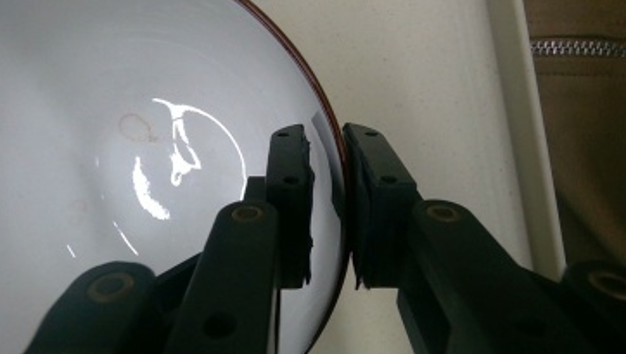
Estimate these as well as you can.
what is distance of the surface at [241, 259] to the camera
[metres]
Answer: around 0.062 m
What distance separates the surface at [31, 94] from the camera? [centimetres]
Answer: around 12.9 cm
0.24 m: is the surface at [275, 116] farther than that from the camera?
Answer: no
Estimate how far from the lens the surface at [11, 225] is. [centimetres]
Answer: around 14.4 cm
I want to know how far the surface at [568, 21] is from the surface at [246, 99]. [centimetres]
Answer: around 14.6 cm
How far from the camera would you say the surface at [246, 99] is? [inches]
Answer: around 4.9 in
